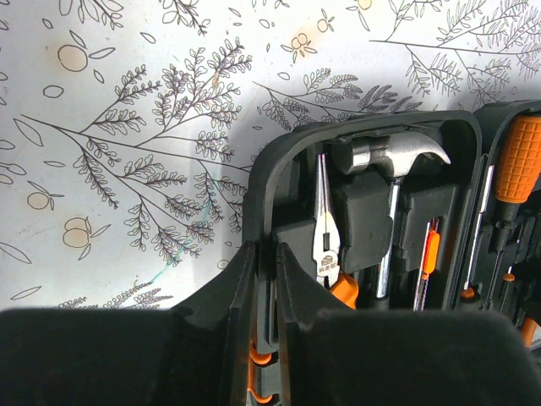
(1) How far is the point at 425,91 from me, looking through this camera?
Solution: 199 mm.
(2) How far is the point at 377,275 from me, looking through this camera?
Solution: 201 mm.
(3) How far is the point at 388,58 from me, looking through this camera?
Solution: 179 mm.
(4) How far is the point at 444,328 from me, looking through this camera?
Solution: 33 mm.
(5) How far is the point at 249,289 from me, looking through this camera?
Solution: 113 mm.
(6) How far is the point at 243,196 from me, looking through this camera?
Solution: 165 mm.
